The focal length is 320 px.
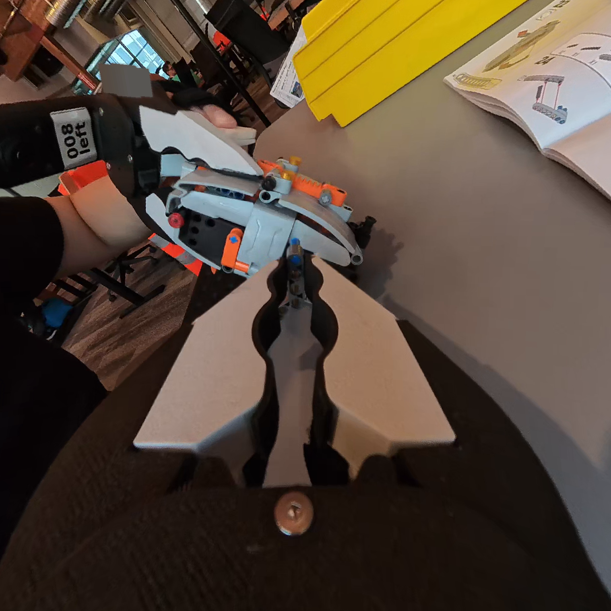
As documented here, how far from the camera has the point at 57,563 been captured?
0.164 feet

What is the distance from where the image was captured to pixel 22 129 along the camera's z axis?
193 mm

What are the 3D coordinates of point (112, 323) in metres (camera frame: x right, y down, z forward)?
(-1.717, 0.139, 2.852)

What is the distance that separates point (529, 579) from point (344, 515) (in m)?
0.025

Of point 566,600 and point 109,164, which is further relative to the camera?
point 109,164

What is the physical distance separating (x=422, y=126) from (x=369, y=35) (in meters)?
0.124

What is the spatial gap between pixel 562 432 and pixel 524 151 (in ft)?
0.572

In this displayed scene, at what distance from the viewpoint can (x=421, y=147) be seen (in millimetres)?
279

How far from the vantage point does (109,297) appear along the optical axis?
3311mm

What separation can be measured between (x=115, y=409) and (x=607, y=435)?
155 mm

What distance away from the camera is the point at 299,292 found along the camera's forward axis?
0.153 metres

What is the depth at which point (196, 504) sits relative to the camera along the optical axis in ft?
0.174

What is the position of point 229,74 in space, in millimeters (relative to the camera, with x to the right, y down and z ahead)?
(-581, -1755, 2334)

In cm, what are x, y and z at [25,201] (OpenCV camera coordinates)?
(-33.7, -12.6, 37.6)

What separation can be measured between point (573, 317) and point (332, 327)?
0.116m

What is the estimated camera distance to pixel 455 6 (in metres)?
0.306

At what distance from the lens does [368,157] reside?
12.81 inches

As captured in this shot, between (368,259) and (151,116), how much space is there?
0.174 metres

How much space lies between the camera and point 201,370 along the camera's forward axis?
0.081 m
